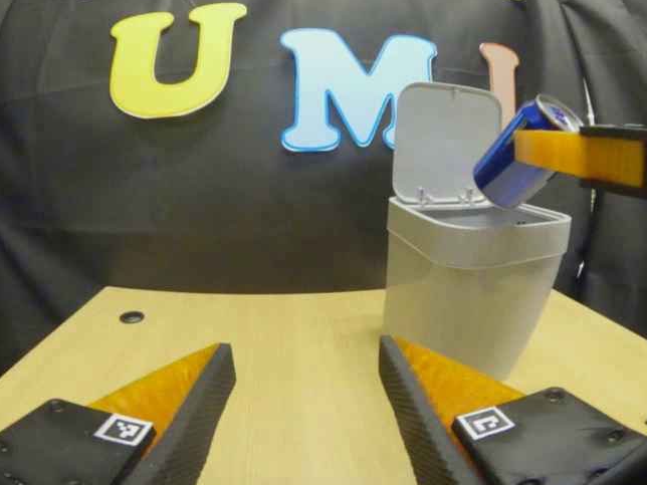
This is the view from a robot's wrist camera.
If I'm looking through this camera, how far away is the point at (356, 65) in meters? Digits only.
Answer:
0.645
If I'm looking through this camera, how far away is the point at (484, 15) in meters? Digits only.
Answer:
0.637
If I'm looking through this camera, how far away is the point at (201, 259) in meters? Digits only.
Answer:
0.740
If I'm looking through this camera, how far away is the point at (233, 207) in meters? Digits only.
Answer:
0.710
